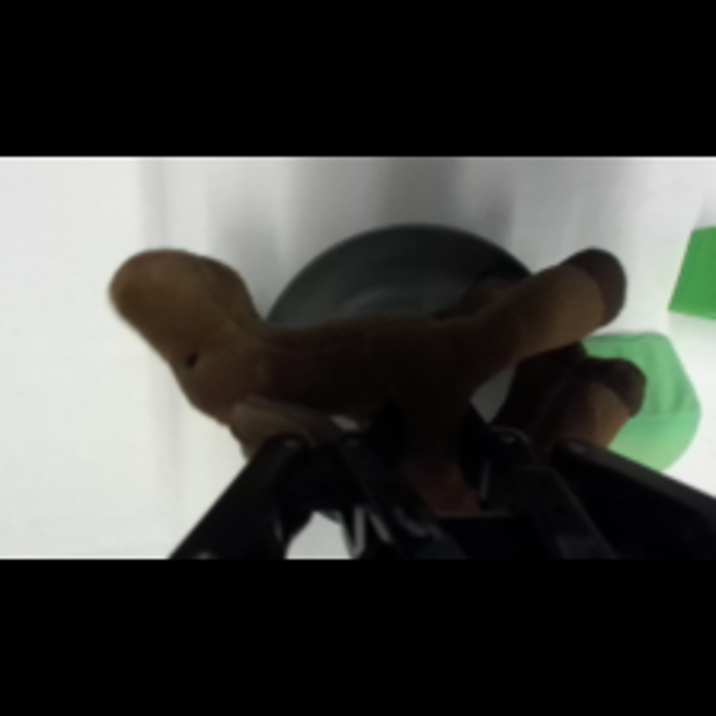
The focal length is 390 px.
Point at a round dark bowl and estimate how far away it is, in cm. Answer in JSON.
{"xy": [397, 270], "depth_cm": 22.8}
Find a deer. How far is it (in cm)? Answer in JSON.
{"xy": [359, 356], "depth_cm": 13.2}
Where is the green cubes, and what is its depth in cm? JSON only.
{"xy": [669, 394], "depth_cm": 23.7}
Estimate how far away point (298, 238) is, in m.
0.25
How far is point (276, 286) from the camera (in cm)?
25.8
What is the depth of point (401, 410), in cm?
13.4
